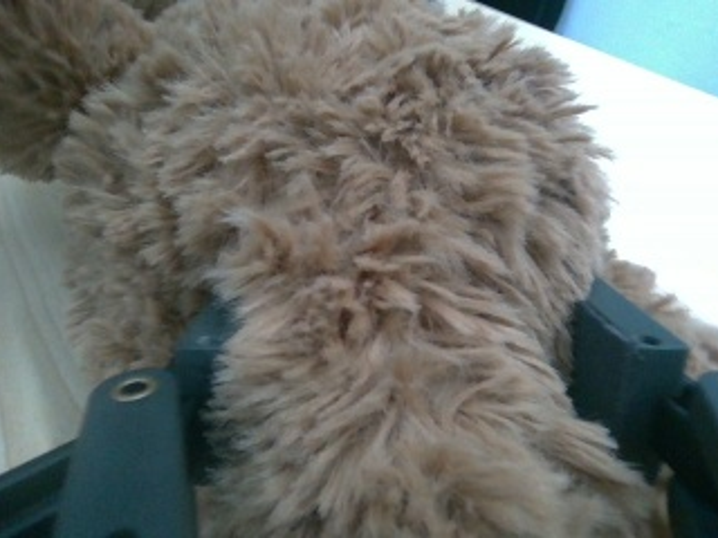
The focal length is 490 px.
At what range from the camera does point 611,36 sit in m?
1.483

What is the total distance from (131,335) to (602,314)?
0.329ft

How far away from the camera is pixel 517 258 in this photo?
0.081 meters

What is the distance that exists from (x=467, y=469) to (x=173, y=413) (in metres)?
0.039

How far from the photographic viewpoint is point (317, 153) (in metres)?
0.085

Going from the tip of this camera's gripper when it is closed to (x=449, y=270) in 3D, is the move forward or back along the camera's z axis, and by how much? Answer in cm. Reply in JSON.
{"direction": "back", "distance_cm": 3.3}

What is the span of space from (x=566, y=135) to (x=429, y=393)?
5.5 cm

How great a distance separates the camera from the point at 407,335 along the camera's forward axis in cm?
7.5

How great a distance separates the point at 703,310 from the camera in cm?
21.1

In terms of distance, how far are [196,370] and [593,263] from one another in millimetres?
72

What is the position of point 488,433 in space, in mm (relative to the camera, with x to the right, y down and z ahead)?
(18, 23, 67)

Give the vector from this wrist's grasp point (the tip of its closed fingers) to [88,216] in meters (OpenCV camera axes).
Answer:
(-0.077, -0.022, 0.008)

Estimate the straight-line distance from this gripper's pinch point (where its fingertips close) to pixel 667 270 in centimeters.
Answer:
18.0

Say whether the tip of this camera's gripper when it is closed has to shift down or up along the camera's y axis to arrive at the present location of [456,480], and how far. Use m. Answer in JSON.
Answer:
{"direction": "down", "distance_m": 0.019}

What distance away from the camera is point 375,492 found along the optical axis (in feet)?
0.211

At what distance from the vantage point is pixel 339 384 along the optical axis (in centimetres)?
7.1

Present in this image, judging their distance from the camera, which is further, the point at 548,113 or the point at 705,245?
the point at 705,245

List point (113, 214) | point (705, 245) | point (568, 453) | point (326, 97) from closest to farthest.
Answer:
1. point (568, 453)
2. point (326, 97)
3. point (113, 214)
4. point (705, 245)

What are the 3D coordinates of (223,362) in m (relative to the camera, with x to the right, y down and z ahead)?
(-0.021, 0.014, 0.074)

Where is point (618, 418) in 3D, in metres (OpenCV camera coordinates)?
(0.040, 0.023, 0.073)

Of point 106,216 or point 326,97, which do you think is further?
point 106,216

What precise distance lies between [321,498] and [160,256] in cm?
6.3

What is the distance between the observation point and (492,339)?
0.245 ft

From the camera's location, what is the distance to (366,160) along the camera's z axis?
8.5 cm

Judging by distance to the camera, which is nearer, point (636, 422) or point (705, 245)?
point (636, 422)

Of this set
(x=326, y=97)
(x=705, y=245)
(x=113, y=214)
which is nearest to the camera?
(x=326, y=97)
